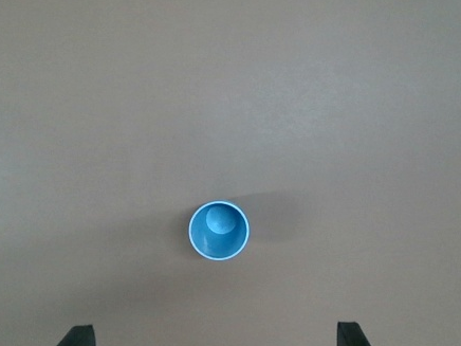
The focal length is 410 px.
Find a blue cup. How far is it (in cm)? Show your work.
Pixel: (218, 226)
Edges: (189, 230), (249, 230)
Size in pixels = 249 - 189 = 60 px
Actual size ~ 8.7 cm
Depth = focal length * actual size / size in pixels = 410 * 8.7 / 60 = 59.4 cm
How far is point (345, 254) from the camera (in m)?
0.637
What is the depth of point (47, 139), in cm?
62.7
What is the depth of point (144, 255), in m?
0.639
